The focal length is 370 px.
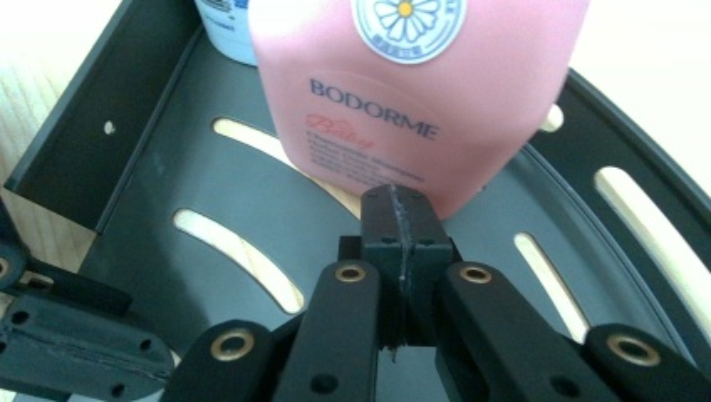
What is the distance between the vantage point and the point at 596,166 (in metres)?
0.12

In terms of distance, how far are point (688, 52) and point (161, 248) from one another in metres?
0.25

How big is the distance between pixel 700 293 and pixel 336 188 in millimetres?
128

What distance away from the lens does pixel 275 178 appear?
135 millimetres

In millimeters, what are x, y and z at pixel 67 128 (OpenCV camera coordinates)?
(-80, -21, 101)

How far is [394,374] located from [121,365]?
7.2 cm

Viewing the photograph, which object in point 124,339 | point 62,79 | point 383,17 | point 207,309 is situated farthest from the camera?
point 62,79

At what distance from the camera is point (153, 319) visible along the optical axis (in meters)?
0.11

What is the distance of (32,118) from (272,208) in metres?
0.10

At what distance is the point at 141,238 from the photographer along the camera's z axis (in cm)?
12.3

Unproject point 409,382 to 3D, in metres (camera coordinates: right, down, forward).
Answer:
(0.016, 0.053, 0.105)

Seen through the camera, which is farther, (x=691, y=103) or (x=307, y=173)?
(x=691, y=103)

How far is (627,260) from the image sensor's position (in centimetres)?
12.6

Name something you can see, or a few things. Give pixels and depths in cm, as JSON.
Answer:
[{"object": "pink Bodorme baby bottle", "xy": [420, 92], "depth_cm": 7.6}]

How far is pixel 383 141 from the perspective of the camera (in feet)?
0.27

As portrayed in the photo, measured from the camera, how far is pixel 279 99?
97 millimetres

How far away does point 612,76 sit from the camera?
166mm

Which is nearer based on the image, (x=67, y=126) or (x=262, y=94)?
(x=67, y=126)
